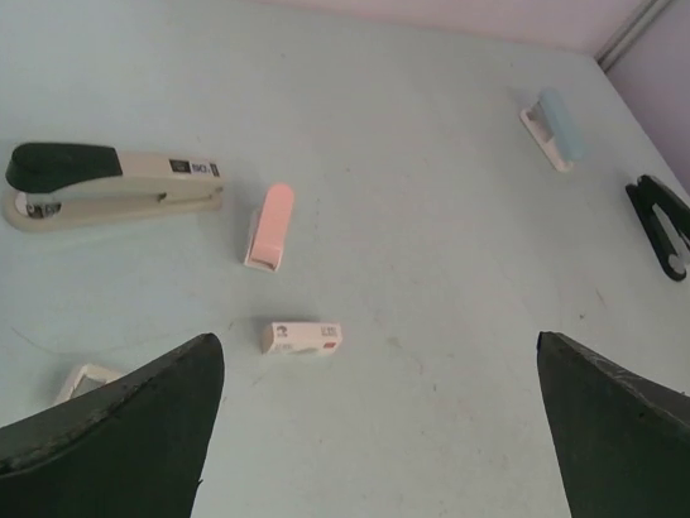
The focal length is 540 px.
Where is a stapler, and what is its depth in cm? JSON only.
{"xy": [81, 186], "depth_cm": 36.8}
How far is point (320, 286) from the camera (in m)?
0.464
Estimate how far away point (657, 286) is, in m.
0.674
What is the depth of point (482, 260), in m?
0.564
